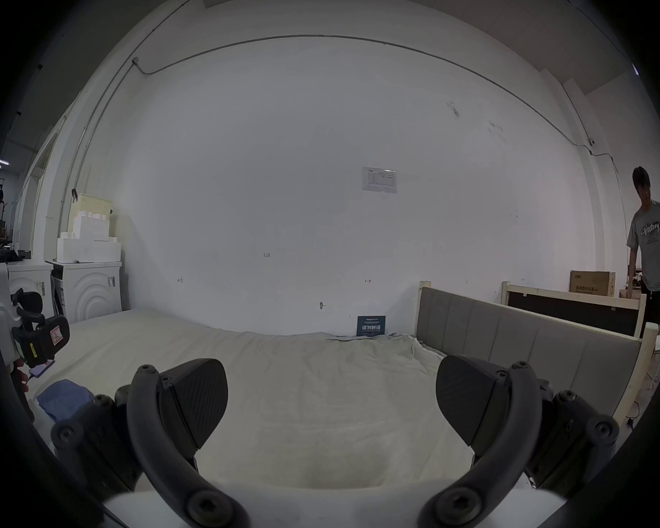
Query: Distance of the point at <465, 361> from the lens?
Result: 69 mm
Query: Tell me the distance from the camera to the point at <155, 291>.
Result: 1157 mm
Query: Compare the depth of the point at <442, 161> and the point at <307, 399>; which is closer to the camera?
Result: the point at <307, 399>
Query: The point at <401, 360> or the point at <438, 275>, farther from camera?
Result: the point at <438, 275>
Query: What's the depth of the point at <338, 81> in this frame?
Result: 1182 mm
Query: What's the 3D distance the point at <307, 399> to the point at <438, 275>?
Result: 1102 mm
